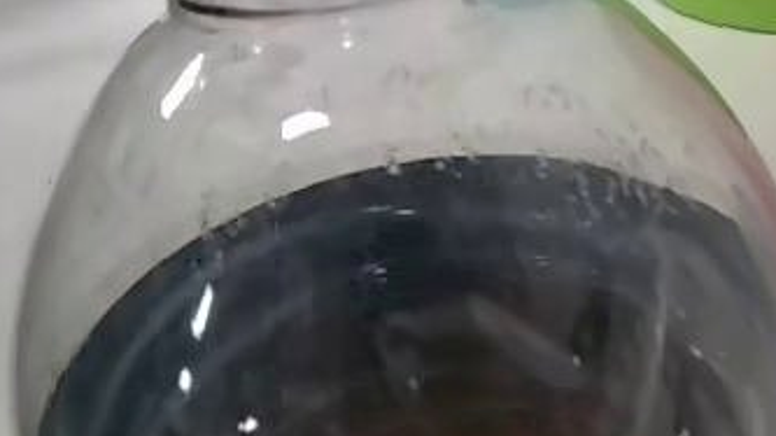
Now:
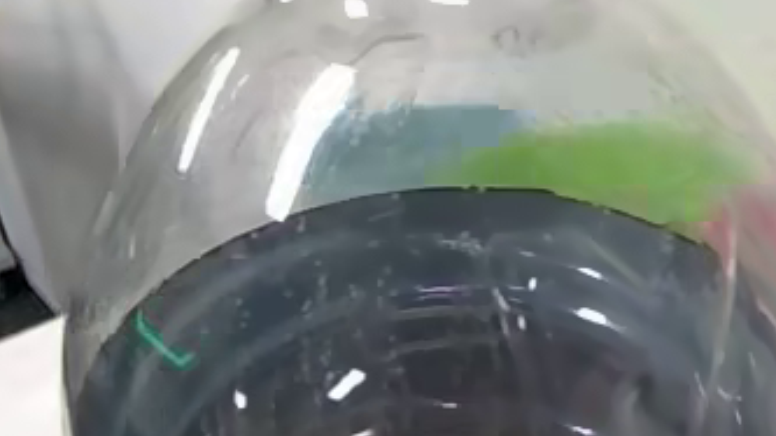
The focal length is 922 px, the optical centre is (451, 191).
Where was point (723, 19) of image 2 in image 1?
out of view
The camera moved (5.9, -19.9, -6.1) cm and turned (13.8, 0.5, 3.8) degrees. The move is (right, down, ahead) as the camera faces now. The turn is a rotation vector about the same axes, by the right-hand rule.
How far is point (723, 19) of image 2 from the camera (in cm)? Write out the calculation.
Same point in image 1: out of view, so can't triangulate
Depth by eye ≈ 50.0 cm
